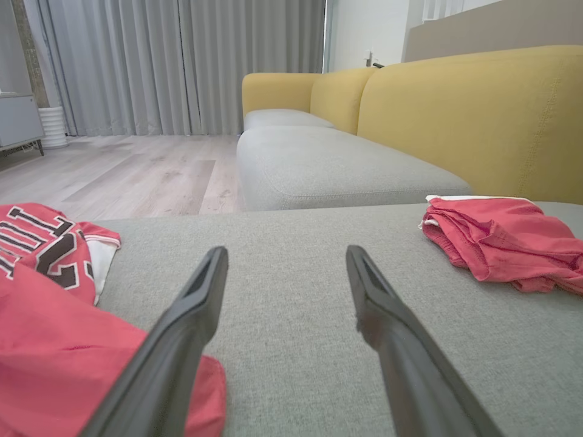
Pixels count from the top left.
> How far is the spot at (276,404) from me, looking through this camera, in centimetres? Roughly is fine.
about 18 centimetres
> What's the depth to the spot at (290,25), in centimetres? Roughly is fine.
about 339 centimetres
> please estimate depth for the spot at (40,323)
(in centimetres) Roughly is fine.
about 16 centimetres
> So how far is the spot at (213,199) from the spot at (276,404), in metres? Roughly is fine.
about 1.49 metres
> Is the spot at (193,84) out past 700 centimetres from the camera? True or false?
false
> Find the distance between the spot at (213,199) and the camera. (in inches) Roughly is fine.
about 63 inches
